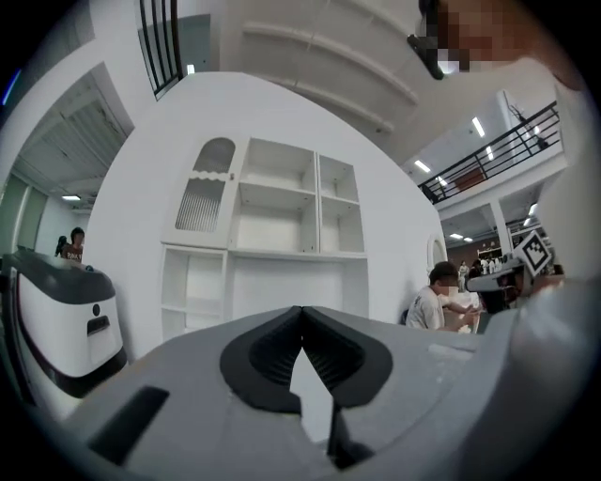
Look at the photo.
[request] Depth comparison between the surface at x=215, y=261 and the surface at x=327, y=244: which is farther? Reply in plain English.
[reply] Comparing the surface at x=327, y=244 and the surface at x=215, y=261, the more distant object is the surface at x=327, y=244.
[request] Estimate how far the surface at x=304, y=297 lies from the surface at x=286, y=233 in the physical scene. Reply in plain English.
[reply] Measured point to point, the surface at x=286, y=233 and the surface at x=304, y=297 are 16.1 inches apart.
[request] Could you estimate how far the surface at x=304, y=297 is from the camera? Reply in plain English.
[reply] The depth of the surface at x=304, y=297 is 32.2 inches.
[request] Report the depth difference of the surface at x=417, y=267 with respect to the surface at x=323, y=271. Reply in plain English.
[reply] The range offset of the surface at x=417, y=267 beyond the surface at x=323, y=271 is 14.3 inches.
[request] Kindly provide the distance between the surface at x=336, y=146 and the surface at x=327, y=244. Reply in plain English.
[reply] The segment joining the surface at x=336, y=146 and the surface at x=327, y=244 has a length of 40.3 inches.
[request] What distance is there between the surface at x=323, y=271 and the surface at x=417, y=267? Reply in plain English.
[reply] From the surface at x=323, y=271 to the surface at x=417, y=267 it is 46.4 inches.
[request] Does the surface at x=286, y=233 lie beyond 60 inches of the camera? Reply YES or NO.
[reply] NO
[request] What's the camera depth reading for the surface at x=336, y=146? Reply in plain English.
[reply] The estimated depth of the surface at x=336, y=146 from the camera is 49.0 inches.
